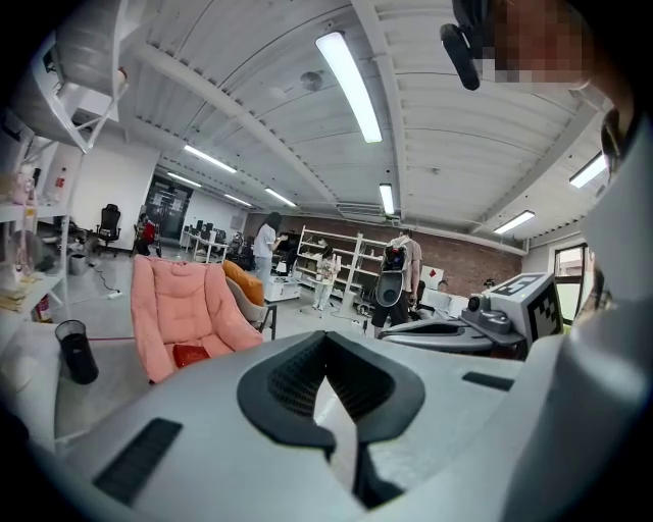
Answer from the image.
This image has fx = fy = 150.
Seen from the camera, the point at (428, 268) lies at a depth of 335.2 cm.
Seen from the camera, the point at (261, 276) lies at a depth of 223.2 cm.
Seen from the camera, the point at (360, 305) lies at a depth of 366.3 cm.
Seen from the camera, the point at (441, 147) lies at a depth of 150.0 cm.
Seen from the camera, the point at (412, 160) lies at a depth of 198.2 cm.
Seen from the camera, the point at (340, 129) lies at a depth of 181.7 cm.
